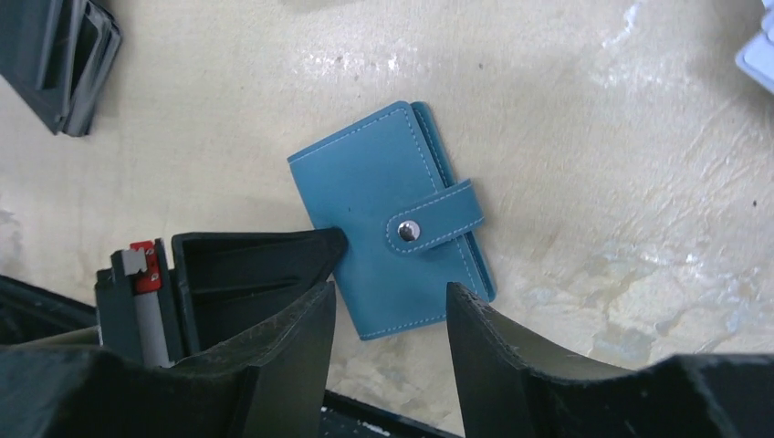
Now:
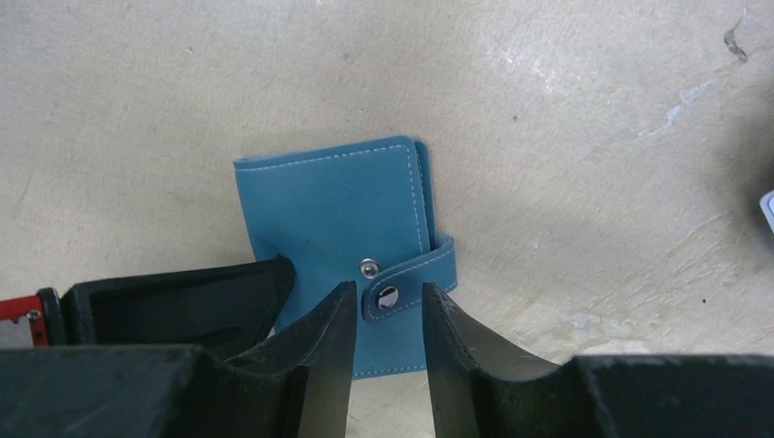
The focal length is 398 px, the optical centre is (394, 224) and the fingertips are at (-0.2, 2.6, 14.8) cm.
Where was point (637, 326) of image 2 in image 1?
[681, 248]
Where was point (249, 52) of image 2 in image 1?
[277, 77]
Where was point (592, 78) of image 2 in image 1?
[538, 9]
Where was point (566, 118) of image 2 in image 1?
[526, 51]
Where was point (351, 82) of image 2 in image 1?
[347, 77]
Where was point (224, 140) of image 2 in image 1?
[272, 147]
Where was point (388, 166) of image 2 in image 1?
[393, 129]
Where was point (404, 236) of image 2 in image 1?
[421, 187]
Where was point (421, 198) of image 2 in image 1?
[427, 151]
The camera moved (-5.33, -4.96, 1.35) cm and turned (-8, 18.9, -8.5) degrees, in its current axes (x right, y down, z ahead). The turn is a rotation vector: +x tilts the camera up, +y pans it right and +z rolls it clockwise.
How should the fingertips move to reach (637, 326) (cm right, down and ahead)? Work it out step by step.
Same point in image 1: (681, 248)
Lens distortion: small
With the camera's turn undone = (681, 248) rotated by (8, -18.9, 8.5) degrees = (513, 220)
Disparity in x = 513 − 637 = -124 px
Pixels from centre = 513 − 394 = 119 px
Depth = (focal length × move right − pixels from centre × move ahead) / disparity = (398 × (-5.33) − 119 × 1.35) / (-124) = (-2121.34 − 160.65) / (-124) = -2281.99 / (-124) = 18.4 cm
Right of the camera ≈ 11.4 cm
Down from the camera ≈ 4.8 cm
Offset = (right, down, depth) − fingertips = (11.4, 4.8, 18.4) − (-0.2, 2.6, 14.8) = (11.6, 2.2, 3.6) cm
Is that point where the fingertips would close? no
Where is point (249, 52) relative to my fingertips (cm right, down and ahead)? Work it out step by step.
Same point in image 1: (277, 77)
Lens distortion: small
With the camera's turn undone = (277, 77) rotated by (8, -18.9, 8.5) degrees = (132, -54)
Disparity in x = 132 − 249 = -117 px
Pixels from centre = 132 − 394 = -262 px
Depth = (focal length × move right − pixels from centre × move ahead) / disparity = (398 × (-5.33) − (-262) × 1.35) / (-117) = (-2121.34 − (-353.7)) / (-117) = -1767.64 / (-117) = 15.1 cm
Right of the camera = (x − centre x) × depth / focal length = (249 − 394) × 15.1 / 398 = -5.5 cm
Down from the camera = (y − centre y) × depth / focal length = (52 − 224) × 15.1 / 398 = -6.5 cm
Offset = (right, down, depth) − fingertips = (-5.5, -6.5, 15.1) − (-0.2, 2.6, 14.8) = (-5.3, -9.1, 0.3) cm
Is that point where the fingertips would close? no
